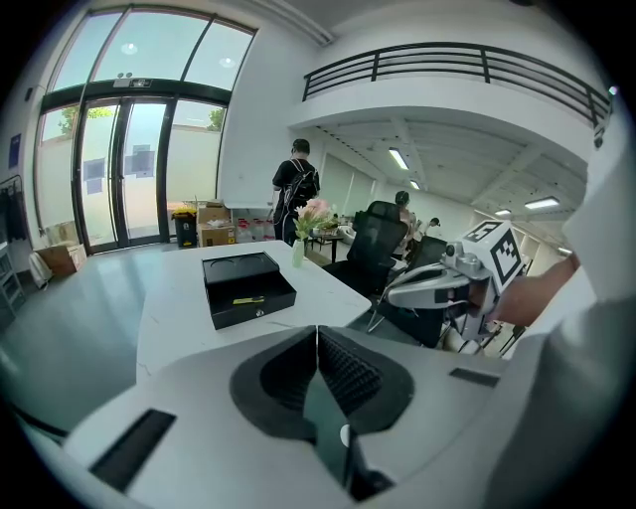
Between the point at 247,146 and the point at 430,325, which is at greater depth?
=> point at 247,146
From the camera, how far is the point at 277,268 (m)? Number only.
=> 0.51
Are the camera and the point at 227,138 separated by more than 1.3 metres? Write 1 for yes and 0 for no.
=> 1
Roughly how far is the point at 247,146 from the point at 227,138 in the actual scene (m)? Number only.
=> 0.39
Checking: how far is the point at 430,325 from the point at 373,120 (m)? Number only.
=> 3.14
